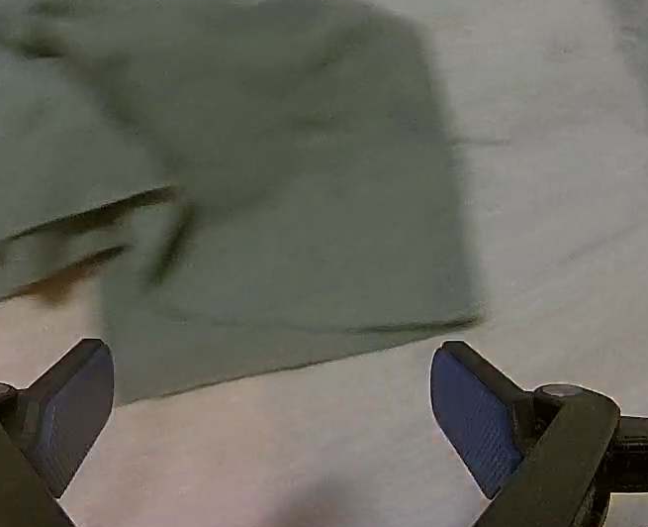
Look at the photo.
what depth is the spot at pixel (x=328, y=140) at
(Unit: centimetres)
33.7 cm
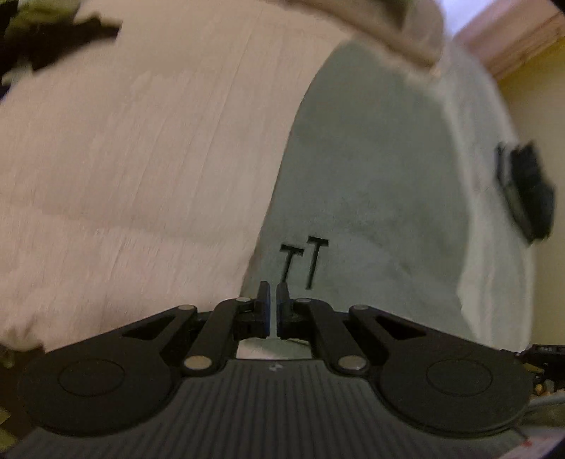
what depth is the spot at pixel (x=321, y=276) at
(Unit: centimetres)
34.6 cm
